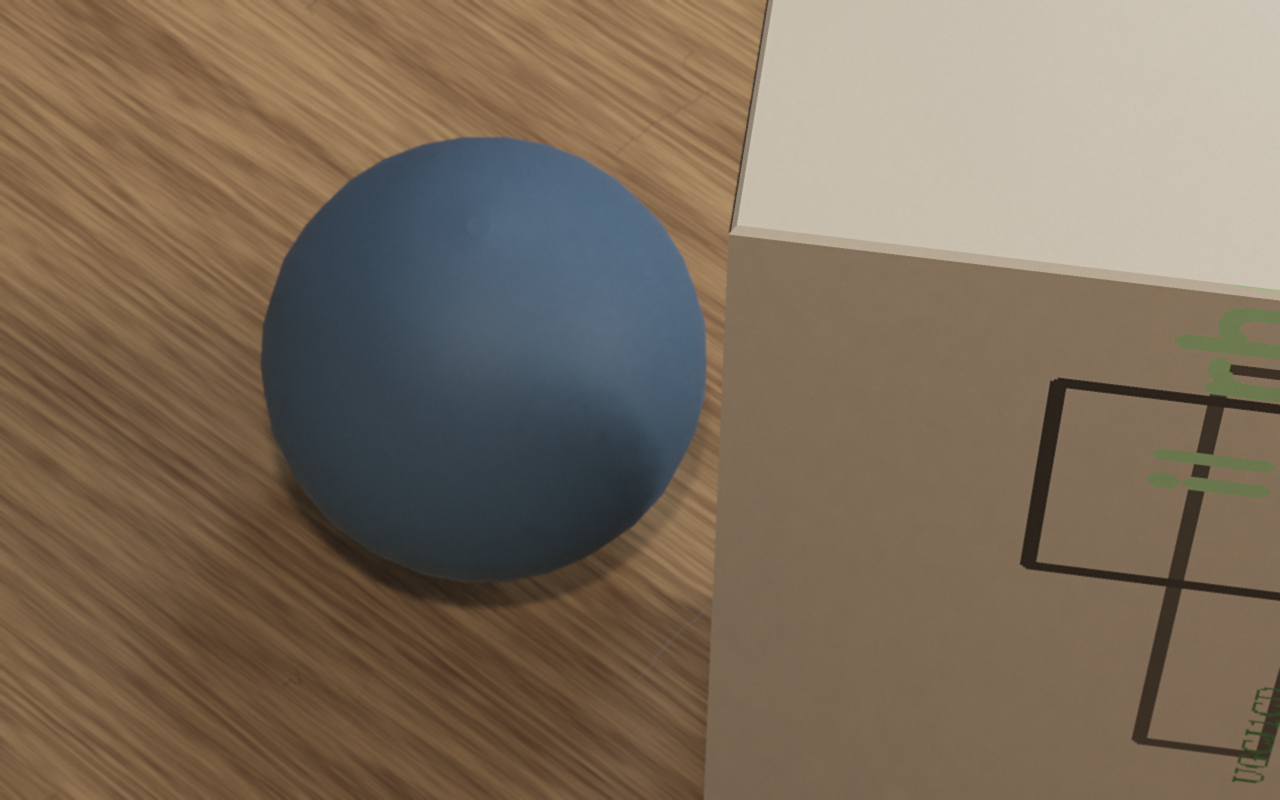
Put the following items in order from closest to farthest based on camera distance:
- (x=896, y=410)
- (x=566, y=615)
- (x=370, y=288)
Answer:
(x=896, y=410) < (x=370, y=288) < (x=566, y=615)

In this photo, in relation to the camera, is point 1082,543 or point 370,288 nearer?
point 1082,543

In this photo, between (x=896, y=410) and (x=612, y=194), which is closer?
(x=896, y=410)

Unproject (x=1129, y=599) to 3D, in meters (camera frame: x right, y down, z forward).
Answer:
(0.060, 0.024, 0.479)

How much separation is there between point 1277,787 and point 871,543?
0.239ft

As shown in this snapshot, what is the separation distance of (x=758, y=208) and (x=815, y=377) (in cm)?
2.8

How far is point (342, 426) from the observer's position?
0.56 m

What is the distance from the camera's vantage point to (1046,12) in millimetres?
446

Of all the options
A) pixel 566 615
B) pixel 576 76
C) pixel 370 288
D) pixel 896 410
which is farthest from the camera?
pixel 576 76

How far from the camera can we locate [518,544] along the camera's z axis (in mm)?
569

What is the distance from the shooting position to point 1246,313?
42.8cm

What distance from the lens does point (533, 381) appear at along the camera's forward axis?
21.86 inches

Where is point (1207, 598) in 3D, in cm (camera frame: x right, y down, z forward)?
(6.9, 2.4, 47.7)

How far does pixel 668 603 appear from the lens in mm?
603

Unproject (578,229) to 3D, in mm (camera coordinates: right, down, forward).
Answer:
(-9, -24, 564)

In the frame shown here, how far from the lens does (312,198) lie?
0.65 m

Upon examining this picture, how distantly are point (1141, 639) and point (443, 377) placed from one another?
0.386ft

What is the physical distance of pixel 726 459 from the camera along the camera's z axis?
0.47m

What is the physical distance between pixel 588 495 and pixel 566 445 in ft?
0.03

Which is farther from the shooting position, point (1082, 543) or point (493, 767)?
point (493, 767)

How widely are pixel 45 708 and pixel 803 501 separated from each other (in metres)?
0.17

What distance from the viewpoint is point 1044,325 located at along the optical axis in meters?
0.43

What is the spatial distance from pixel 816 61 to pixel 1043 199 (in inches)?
1.23
